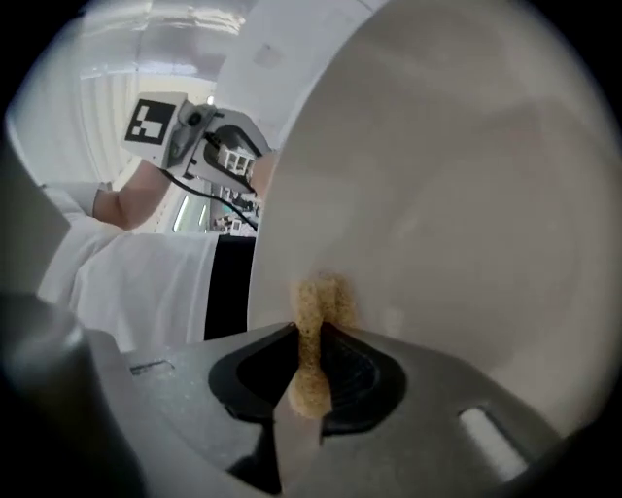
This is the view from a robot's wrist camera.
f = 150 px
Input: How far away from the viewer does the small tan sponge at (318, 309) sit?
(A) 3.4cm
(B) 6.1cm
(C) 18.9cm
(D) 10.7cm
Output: D
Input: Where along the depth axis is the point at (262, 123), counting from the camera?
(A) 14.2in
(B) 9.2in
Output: A
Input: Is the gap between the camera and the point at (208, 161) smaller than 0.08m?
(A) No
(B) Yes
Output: A
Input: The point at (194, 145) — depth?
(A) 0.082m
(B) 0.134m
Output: B
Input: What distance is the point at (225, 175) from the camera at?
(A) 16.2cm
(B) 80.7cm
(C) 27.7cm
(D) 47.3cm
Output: A
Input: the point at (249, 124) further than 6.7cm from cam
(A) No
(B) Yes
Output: B
